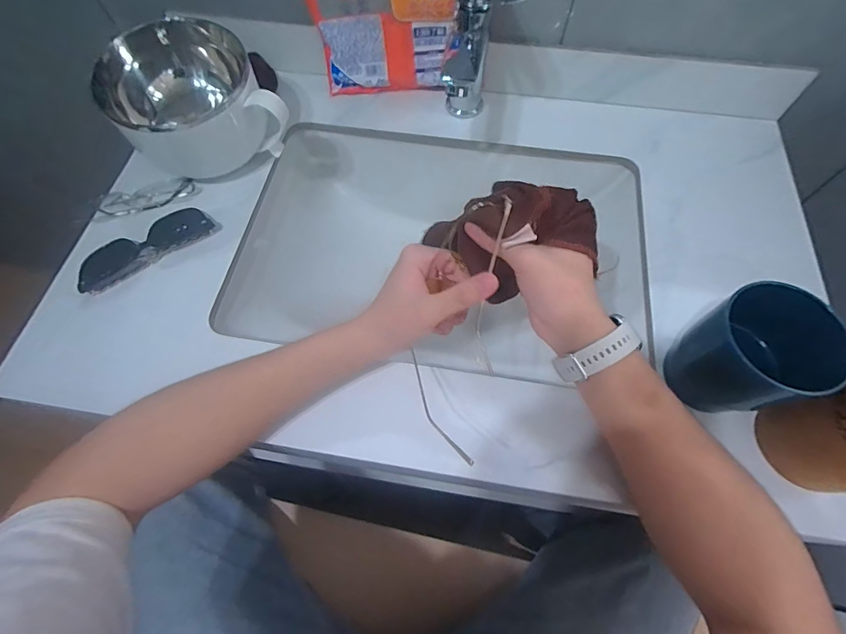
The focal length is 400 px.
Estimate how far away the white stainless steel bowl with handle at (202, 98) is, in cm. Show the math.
Opposite edges: (137, 26), (242, 170)
True span ~ 19.3 cm
Span in the image = sqrt((242 - 137)**2 + (170 - 26)**2) = 178 px
Depth = focal length * true span / span in the image = 400 * 19.3 / 178 = 43.4 cm
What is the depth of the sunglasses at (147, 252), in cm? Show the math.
Opposite edges: (76, 287), (212, 218)
True span ~ 16.5 cm
Span in the image = sqrt((212 - 76)**2 + (287 - 218)**2) = 153 px
Depth = focal length * true span / span in the image = 400 * 16.5 / 153 = 43.1 cm
